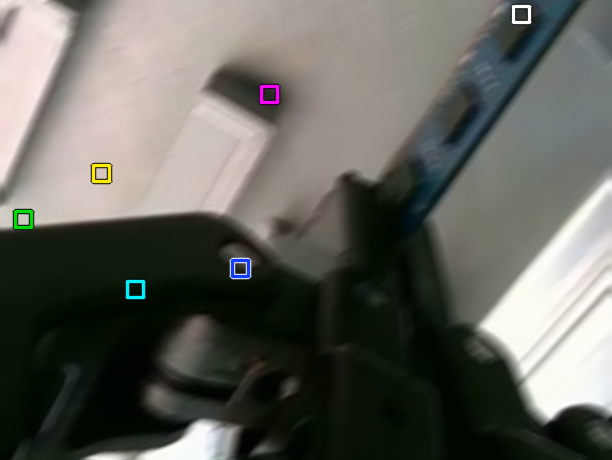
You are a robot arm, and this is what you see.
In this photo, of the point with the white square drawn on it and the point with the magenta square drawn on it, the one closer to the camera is the point with the white square drawn on it.
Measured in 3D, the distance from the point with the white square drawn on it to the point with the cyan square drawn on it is 80 mm.
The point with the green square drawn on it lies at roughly 218 mm from the camera.
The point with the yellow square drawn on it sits 210 mm from the camera.
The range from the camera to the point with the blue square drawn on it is 114 mm.
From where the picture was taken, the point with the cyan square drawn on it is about 101 mm away.
